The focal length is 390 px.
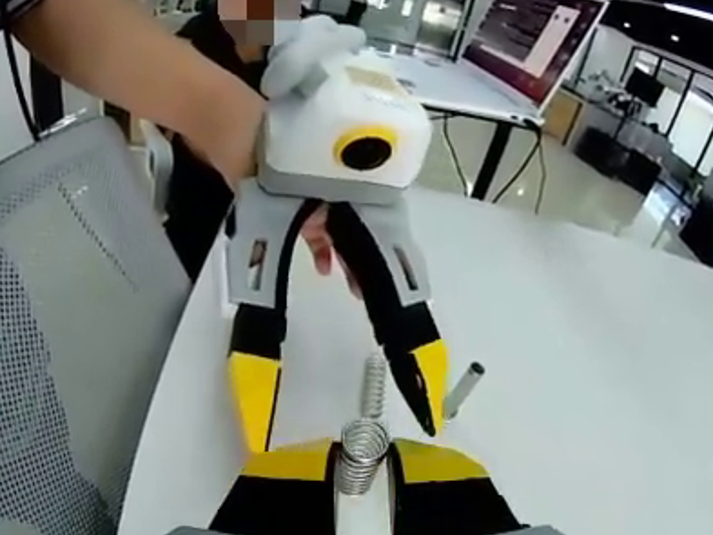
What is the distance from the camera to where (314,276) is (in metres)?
0.39

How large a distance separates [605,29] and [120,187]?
20.386 feet

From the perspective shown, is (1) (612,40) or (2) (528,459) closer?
(2) (528,459)

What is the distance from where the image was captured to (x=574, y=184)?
324.2 cm

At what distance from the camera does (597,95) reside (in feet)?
12.74

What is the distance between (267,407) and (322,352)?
16.7cm

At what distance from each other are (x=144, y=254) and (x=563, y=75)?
24.70 inches

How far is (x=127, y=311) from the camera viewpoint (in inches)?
10.12

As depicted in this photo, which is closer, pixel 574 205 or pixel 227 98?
pixel 227 98

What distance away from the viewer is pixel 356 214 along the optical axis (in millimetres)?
198

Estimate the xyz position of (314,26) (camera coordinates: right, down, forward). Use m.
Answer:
(-0.018, -0.106, 0.144)

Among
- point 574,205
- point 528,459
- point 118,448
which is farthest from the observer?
point 574,205

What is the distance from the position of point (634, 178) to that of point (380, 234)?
5.10 m

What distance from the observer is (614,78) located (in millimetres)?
4064

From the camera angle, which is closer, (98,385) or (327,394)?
(98,385)

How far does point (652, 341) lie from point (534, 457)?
361 mm

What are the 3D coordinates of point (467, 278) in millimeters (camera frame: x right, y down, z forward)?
(135, 12, 457)

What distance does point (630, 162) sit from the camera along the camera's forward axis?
3750mm

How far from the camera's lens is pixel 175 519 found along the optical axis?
0.577 feet

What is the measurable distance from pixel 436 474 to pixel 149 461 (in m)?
0.21

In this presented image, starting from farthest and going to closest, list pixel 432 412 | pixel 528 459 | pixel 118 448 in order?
pixel 528 459 > pixel 118 448 > pixel 432 412

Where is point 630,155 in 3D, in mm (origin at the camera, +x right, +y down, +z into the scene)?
(3362, -1430, 3717)

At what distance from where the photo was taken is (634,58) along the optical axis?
3.81m
